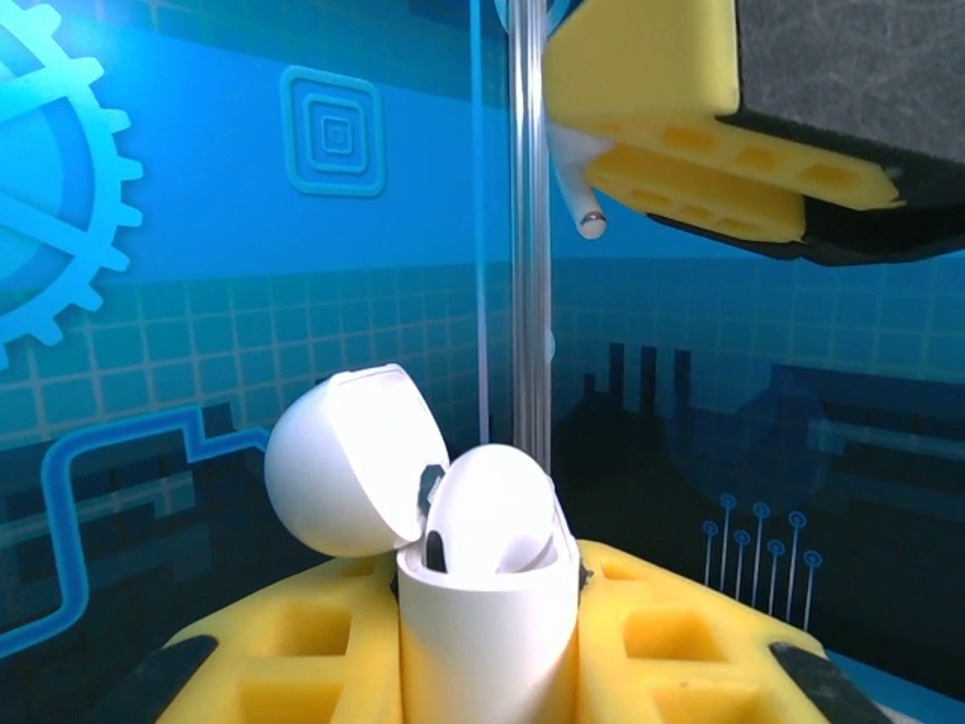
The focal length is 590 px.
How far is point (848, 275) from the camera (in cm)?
55.3
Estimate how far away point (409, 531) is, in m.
0.065
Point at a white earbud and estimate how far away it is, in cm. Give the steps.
Pixel: (490, 516)
Endpoints: (430, 511), (555, 511)
Size in pixels = 555 − 430 = 125 px
Real size ≈ 1.5 cm
Depth = focal length × real size / size in pixels = 590 × 1.5 / 125 = 7.1 cm
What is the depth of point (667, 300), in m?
0.681
